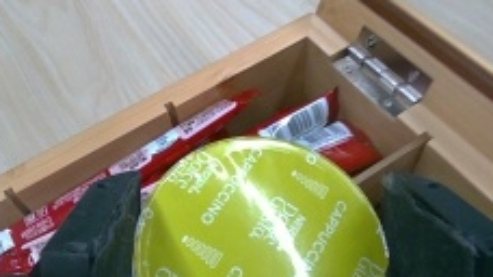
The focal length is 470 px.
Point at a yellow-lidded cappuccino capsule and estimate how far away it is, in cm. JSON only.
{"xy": [260, 265], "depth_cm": 8.2}
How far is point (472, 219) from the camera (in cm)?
7.4
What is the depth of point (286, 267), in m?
0.082
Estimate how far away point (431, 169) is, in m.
0.172
